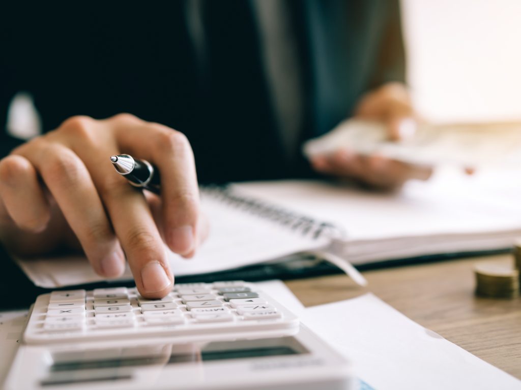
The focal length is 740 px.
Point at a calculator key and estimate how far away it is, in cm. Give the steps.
Position in the image: (212, 317)
Edges: (193, 317), (233, 317)
Size in the image = 233 - 193 = 40 px
Real size ≈ 1.4 cm
Depth = focal length × real size / size in the image = 740 × 1.4 / 40 = 25.9 cm
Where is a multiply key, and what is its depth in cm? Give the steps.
Position in the image: (66, 312)
Edges: (47, 313), (84, 311)
Size in the image = √((84 - 47)² + (313 - 311)²) = 37 px
Real size ≈ 1.3 cm
Depth = focal length × real size / size in the image = 740 × 1.3 / 37 = 26.0 cm
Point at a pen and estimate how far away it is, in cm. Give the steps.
Position in the image: (137, 172)
Edges: (110, 156), (160, 187)
Size in the image = √((160 - 110)² + (187 - 156)²) = 59 px
Real size ≈ 2.4 cm
Depth = focal length × real size / size in the image = 740 × 2.4 / 59 = 30.1 cm
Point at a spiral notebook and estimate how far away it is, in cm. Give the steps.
Position in the image: (223, 243)
Edges: (27, 274), (338, 228)
Size in the image = √((338 - 27)² + (274 - 228)²) = 314 px
Real size ≈ 15.7 cm
Depth = focal length × real size / size in the image = 740 × 15.7 / 314 = 37.0 cm
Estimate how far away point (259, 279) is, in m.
0.334
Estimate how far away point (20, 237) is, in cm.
34.2
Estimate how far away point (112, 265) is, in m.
0.295
